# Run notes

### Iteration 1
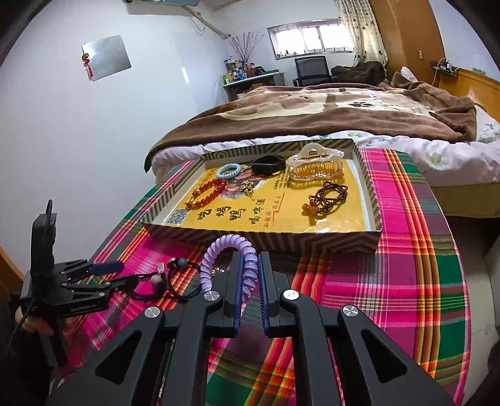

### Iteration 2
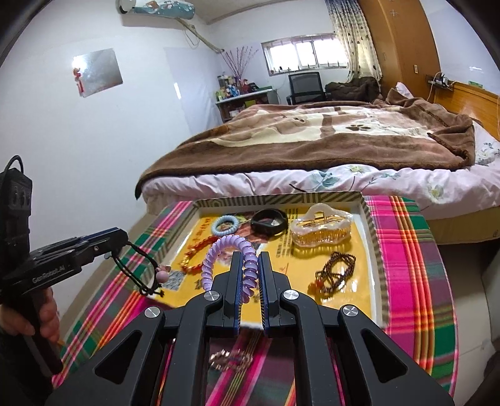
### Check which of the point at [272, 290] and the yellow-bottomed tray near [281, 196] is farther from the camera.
The yellow-bottomed tray near [281, 196]

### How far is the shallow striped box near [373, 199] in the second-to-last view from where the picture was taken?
7.0 in

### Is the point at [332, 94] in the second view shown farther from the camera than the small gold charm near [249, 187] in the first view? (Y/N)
Y

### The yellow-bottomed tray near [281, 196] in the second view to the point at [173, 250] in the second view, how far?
8.5 in

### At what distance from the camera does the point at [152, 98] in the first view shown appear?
52.4 in

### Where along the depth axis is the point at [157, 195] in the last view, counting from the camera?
29.2 in

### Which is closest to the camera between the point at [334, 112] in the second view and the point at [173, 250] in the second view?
The point at [173, 250] in the second view

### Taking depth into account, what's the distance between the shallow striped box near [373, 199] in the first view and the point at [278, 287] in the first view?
6.5 in

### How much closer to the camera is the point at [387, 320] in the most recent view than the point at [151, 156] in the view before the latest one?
27.7 in

